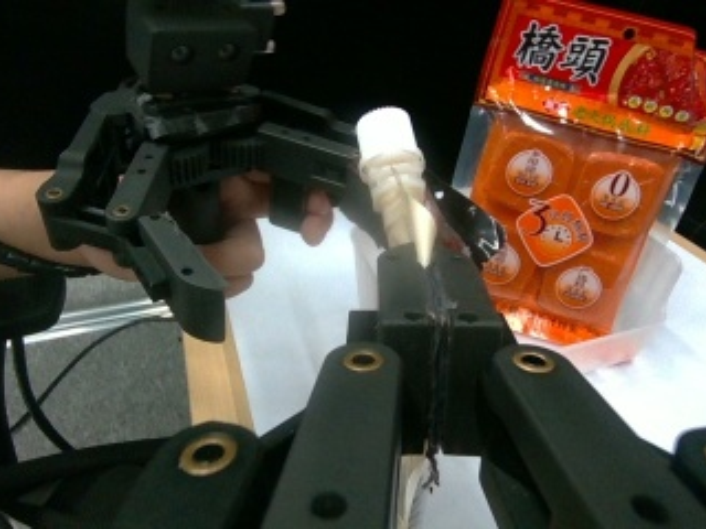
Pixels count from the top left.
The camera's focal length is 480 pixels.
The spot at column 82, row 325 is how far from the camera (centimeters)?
about 132.0 centimeters
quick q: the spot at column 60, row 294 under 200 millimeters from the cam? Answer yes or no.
no
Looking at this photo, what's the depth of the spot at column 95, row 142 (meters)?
about 0.188 meters
